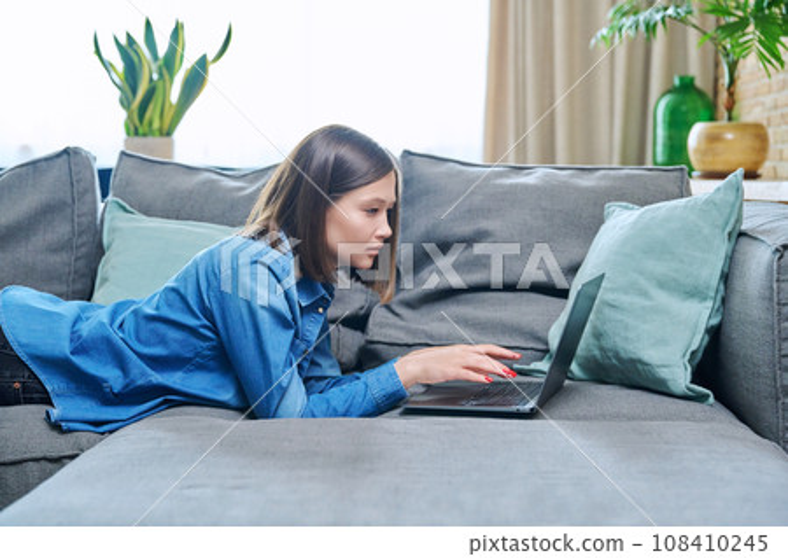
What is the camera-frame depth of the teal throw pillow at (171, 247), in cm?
165.1
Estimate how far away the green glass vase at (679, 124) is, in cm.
289.8
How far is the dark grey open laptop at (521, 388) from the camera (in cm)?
126.5
